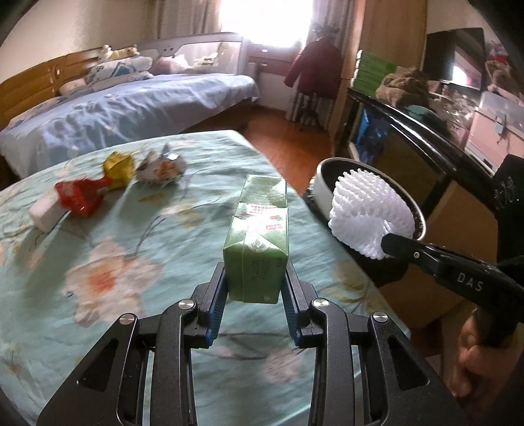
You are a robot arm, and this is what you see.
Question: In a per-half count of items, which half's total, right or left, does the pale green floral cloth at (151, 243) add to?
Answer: left

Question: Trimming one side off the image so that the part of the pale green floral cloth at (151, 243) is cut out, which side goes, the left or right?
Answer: left

